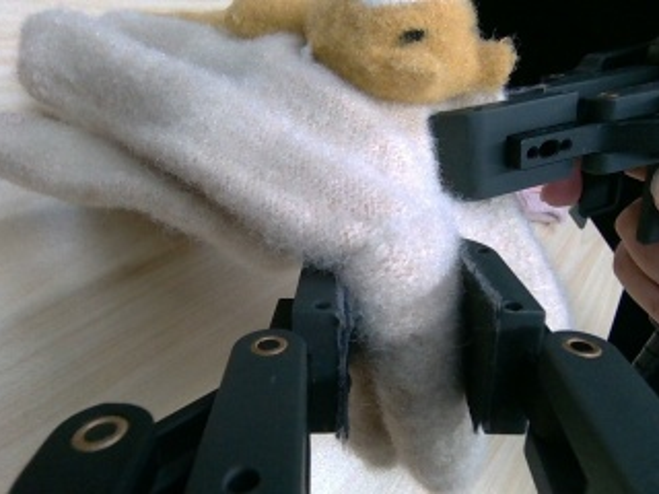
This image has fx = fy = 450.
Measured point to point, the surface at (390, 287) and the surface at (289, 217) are 2.2 cm apart.
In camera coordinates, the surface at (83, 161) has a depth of 9.5 cm.
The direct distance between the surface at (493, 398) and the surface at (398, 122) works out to 7.4 cm.
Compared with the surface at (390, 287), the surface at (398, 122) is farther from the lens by 3.7 cm.
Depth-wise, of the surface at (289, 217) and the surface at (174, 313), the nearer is the surface at (289, 217).
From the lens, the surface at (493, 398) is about 7.3 cm away.
